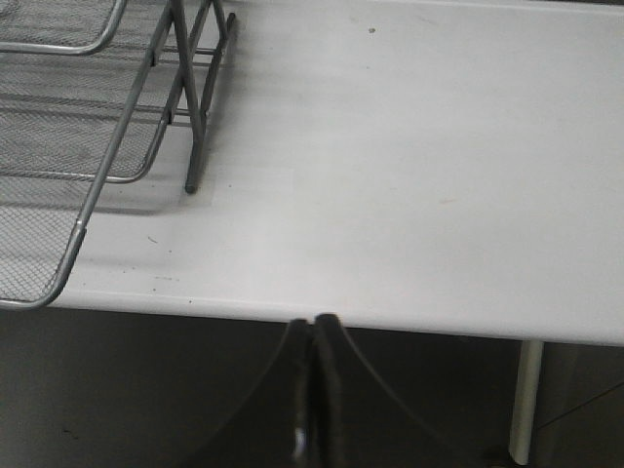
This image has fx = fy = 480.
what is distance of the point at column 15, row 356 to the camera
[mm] 1052mm or so.
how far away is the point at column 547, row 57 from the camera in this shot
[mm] Depth: 586mm.
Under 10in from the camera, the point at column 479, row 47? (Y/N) N
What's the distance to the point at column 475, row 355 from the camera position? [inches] The point at column 475, row 355 sits about 40.2in away.
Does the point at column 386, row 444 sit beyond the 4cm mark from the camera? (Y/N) Y
